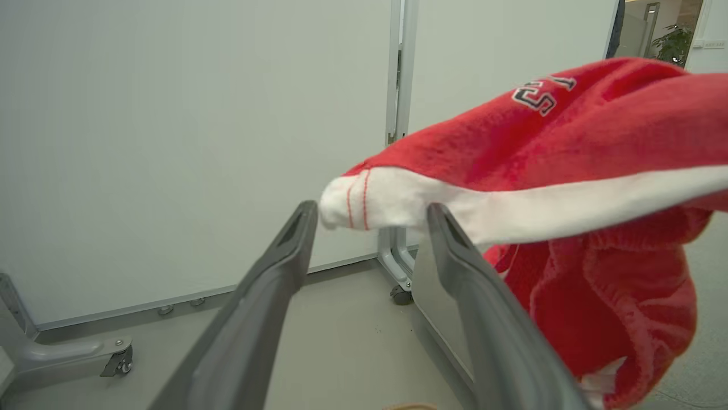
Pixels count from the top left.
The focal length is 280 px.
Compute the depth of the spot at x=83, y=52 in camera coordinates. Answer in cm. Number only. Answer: 49.5
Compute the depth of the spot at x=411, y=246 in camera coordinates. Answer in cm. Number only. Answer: 102.1
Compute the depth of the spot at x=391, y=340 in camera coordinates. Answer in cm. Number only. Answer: 72.8
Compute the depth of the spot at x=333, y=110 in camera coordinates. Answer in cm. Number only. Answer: 74.6
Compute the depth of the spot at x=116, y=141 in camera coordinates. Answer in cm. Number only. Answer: 57.0
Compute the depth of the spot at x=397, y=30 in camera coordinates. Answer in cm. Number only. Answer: 74.1
